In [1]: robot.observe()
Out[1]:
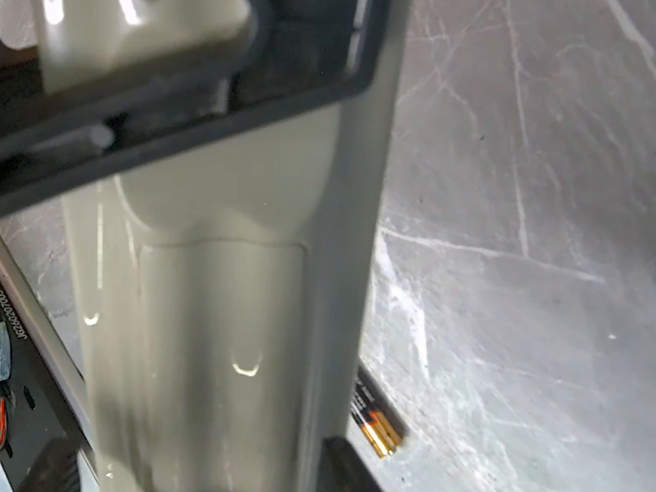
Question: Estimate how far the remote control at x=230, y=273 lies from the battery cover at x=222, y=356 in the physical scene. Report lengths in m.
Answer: 0.015

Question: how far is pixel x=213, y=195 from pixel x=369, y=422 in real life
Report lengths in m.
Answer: 0.162

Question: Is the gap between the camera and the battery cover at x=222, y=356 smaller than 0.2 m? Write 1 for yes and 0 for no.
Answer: 1

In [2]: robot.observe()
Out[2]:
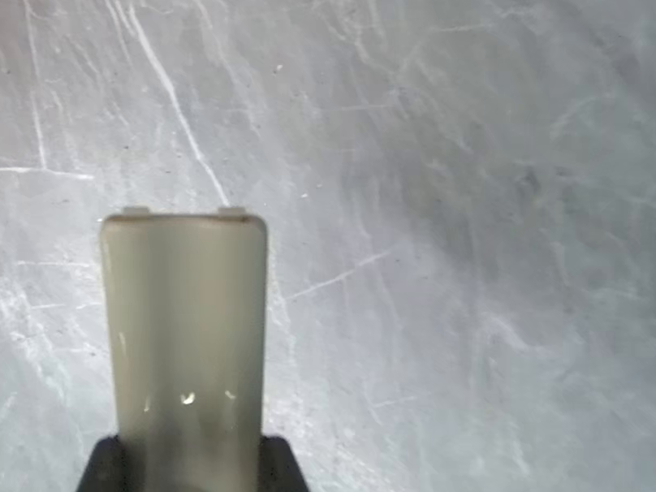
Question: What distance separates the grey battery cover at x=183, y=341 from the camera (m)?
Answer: 0.083

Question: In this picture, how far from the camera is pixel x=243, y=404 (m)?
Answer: 0.090

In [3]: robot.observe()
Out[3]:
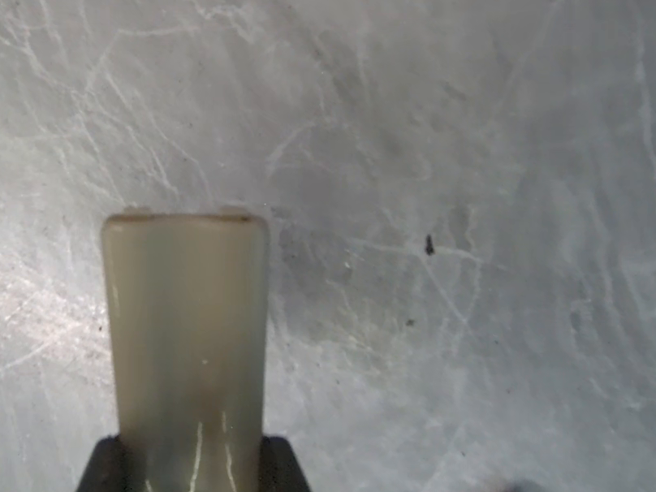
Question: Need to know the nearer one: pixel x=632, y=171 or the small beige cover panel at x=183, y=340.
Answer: small beige cover panel at x=183, y=340

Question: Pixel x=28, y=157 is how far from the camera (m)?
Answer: 0.117

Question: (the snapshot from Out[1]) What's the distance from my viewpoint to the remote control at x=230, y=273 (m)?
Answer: 0.079

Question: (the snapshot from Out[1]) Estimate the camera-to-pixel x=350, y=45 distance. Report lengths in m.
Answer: 0.059

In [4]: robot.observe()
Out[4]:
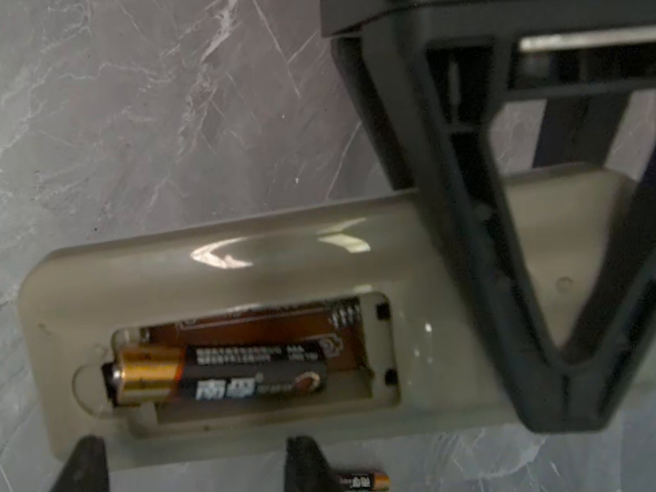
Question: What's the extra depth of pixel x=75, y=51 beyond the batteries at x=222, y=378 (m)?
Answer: 0.139

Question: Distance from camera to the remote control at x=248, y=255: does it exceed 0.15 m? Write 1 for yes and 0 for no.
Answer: 0

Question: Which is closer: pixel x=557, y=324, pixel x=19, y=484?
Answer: pixel x=557, y=324

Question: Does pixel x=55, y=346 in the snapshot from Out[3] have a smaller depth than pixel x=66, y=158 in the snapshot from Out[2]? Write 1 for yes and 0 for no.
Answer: 1

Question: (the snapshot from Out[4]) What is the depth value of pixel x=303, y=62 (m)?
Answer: 0.318

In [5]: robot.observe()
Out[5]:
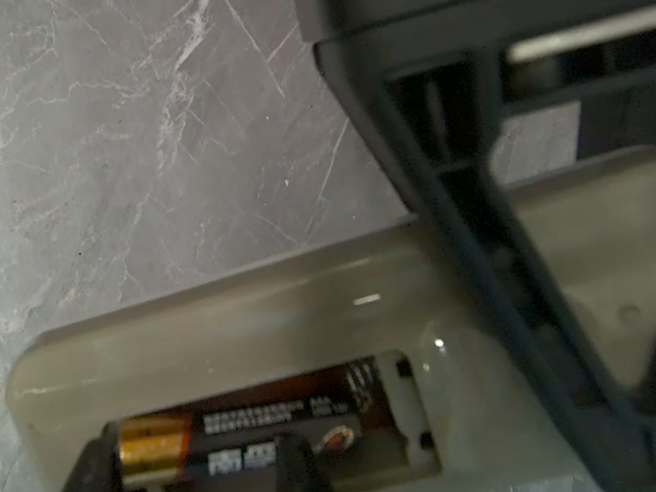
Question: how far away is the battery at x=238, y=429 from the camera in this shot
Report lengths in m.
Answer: 0.104

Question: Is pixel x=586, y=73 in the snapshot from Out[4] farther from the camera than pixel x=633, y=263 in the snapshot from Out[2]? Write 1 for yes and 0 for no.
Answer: 0

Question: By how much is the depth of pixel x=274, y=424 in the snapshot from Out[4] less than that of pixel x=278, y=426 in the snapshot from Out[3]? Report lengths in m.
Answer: 0.031

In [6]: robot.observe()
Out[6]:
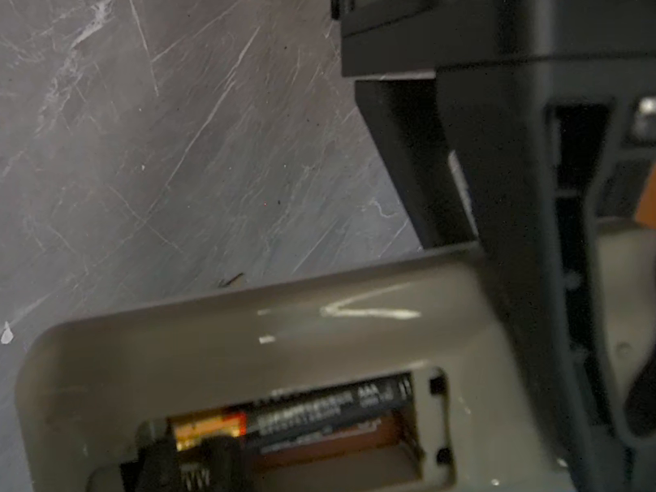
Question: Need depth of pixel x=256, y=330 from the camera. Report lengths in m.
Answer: 0.103

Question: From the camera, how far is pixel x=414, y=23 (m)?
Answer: 0.096

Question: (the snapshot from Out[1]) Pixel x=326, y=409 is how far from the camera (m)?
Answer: 0.100

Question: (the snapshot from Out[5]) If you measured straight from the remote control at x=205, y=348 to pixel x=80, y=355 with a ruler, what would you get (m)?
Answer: 0.025

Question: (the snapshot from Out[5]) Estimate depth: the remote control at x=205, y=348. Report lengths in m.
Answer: 0.101

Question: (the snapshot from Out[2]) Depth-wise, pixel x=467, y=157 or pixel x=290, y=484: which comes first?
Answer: pixel x=290, y=484

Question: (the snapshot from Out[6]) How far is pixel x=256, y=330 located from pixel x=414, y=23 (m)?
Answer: 0.058

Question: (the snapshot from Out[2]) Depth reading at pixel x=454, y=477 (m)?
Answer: 0.197

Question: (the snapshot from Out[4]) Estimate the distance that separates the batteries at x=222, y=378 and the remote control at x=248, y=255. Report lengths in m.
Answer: 0.024

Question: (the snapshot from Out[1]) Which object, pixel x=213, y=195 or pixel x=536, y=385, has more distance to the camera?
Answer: pixel x=536, y=385

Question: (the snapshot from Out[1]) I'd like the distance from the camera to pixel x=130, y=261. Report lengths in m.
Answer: 0.076

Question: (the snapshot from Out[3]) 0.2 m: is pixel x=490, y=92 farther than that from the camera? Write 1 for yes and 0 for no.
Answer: 0

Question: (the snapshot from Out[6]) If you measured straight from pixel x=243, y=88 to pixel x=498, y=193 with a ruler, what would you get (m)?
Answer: 0.313

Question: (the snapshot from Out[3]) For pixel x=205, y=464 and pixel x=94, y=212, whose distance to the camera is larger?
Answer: pixel x=94, y=212

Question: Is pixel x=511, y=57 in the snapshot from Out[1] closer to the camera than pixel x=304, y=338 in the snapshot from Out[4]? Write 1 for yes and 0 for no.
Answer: 0

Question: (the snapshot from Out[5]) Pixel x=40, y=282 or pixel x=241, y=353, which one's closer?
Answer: pixel x=241, y=353

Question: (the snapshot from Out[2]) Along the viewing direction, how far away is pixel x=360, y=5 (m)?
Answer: 0.174

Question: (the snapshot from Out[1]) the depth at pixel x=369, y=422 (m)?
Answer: 0.217

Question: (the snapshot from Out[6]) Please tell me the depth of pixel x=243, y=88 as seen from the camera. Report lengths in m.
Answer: 0.377

